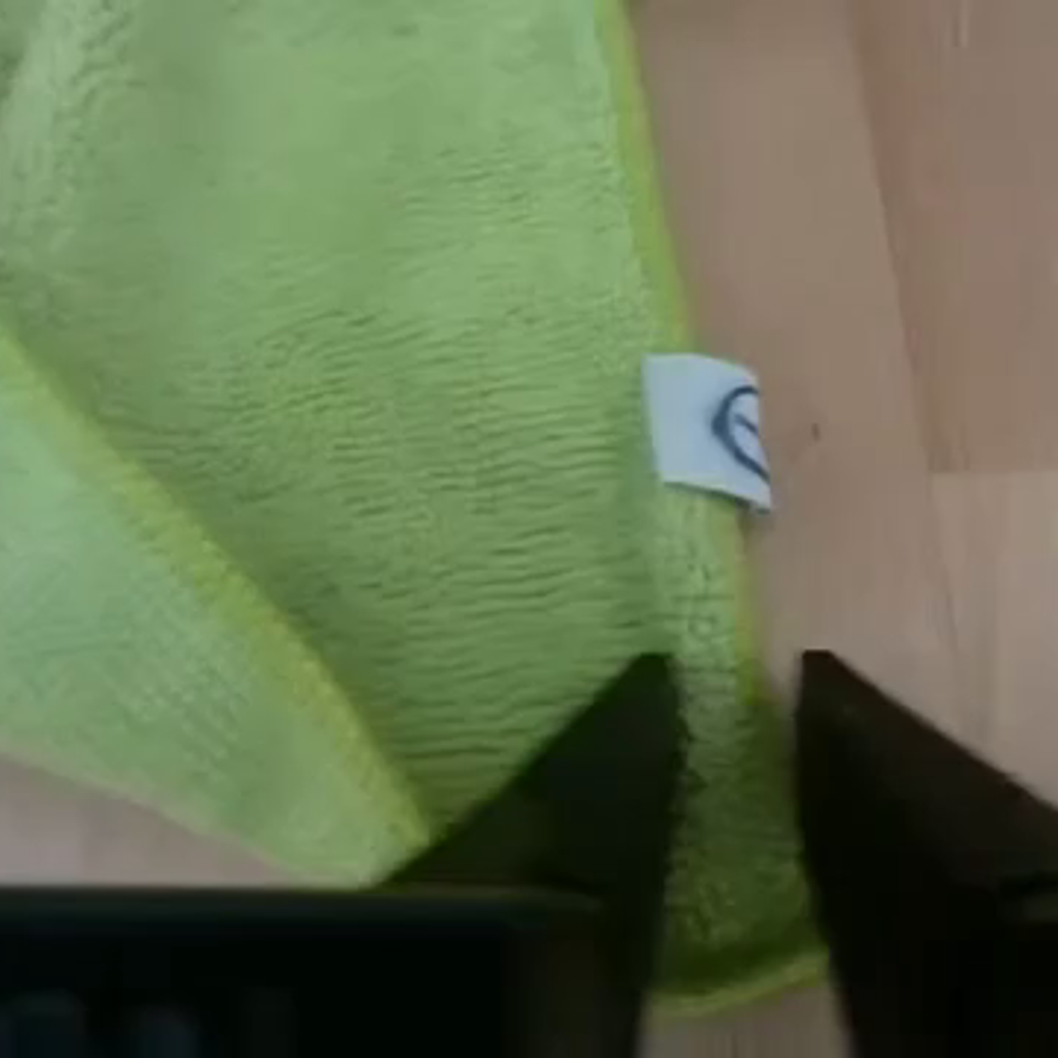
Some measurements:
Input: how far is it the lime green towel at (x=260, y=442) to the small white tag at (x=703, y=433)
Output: ~2 inches
